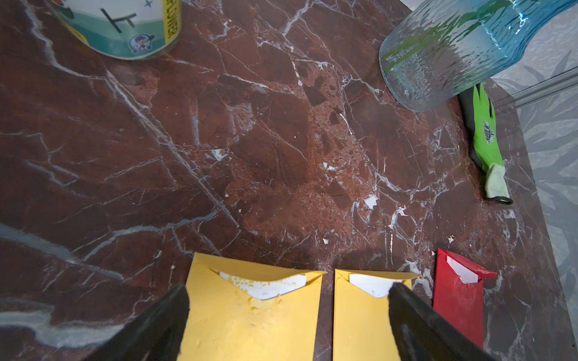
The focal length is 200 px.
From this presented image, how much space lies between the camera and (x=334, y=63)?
0.26m

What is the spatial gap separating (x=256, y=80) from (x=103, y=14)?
0.365ft

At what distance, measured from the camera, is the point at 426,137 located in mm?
316

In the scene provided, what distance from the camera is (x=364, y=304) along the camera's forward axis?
197 mm

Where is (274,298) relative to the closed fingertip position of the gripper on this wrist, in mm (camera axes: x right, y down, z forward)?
(-10, 37, 64)

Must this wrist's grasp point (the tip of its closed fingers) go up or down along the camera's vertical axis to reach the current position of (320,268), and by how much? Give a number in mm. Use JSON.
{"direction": "down", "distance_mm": 27}

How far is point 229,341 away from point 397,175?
0.811ft

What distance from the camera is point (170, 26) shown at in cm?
15.4

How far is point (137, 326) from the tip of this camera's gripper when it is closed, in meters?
0.06

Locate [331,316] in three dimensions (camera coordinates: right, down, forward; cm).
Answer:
(4.0, 11.5, 18.2)

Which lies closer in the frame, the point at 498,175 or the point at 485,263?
the point at 485,263

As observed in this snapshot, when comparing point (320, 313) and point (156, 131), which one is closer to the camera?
point (156, 131)

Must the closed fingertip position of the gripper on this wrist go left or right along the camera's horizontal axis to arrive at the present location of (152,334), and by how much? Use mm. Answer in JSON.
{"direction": "left", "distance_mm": 48}

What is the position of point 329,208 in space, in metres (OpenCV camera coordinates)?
(0.043, 0.027, 0.206)

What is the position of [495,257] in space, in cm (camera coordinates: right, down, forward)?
(34.4, 12.2, 33.4)

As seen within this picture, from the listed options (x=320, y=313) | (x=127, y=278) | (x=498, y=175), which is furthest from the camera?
(x=498, y=175)

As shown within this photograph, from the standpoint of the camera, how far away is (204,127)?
6.57 inches

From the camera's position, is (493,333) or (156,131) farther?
(493,333)

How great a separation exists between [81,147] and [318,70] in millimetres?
226

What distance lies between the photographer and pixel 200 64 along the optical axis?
0.580 feet

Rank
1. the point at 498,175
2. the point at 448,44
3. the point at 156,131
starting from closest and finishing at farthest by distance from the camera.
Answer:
the point at 156,131
the point at 448,44
the point at 498,175

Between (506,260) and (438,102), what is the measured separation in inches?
11.43

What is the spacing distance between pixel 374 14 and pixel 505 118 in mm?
449

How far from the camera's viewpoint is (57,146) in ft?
0.41

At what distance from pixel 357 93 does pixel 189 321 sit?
27.9 cm

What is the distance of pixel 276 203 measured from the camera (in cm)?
18.1

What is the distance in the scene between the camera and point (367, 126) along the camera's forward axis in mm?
259
